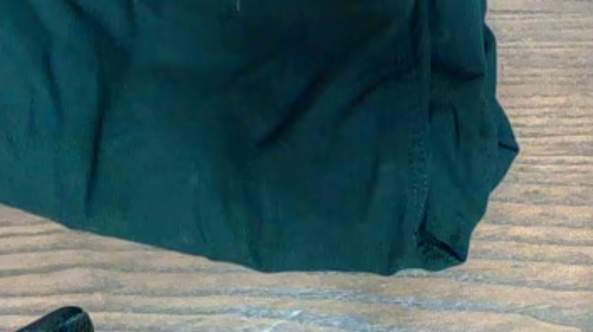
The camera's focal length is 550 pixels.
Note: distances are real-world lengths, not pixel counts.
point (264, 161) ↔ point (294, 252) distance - 5.0cm
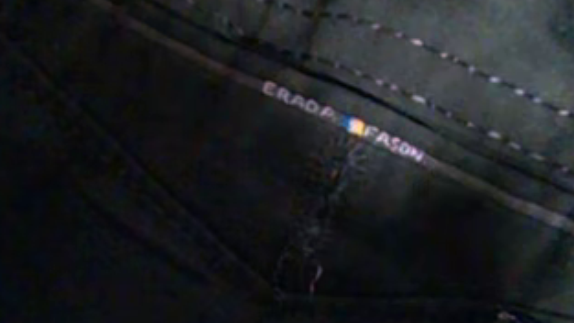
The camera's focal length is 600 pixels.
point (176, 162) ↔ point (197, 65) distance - 2.0cm
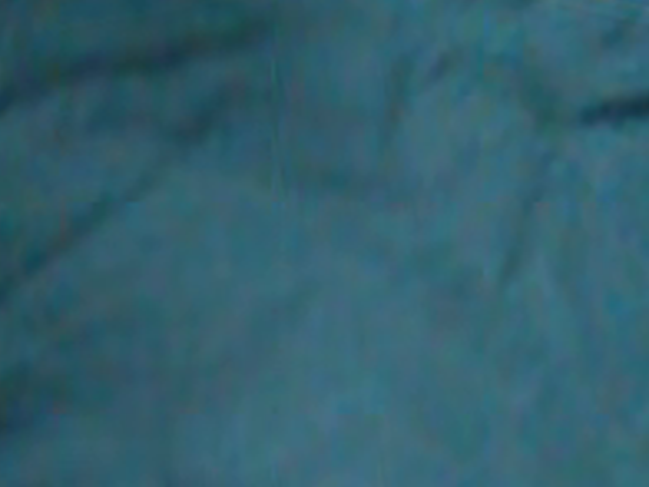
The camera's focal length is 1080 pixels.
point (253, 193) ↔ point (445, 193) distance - 5.4cm
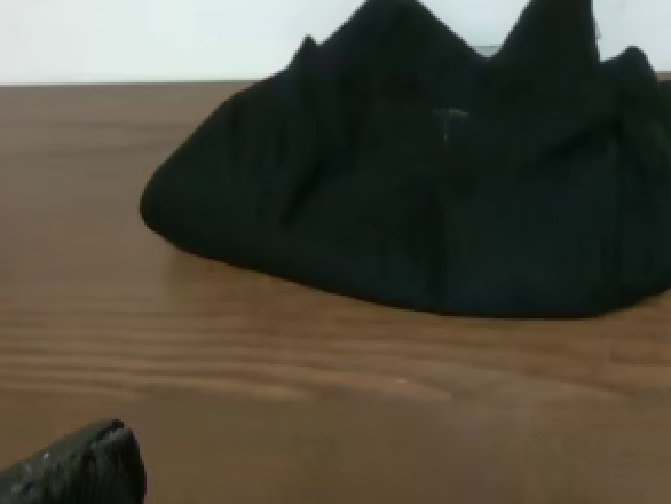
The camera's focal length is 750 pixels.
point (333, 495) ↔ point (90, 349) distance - 15.7cm
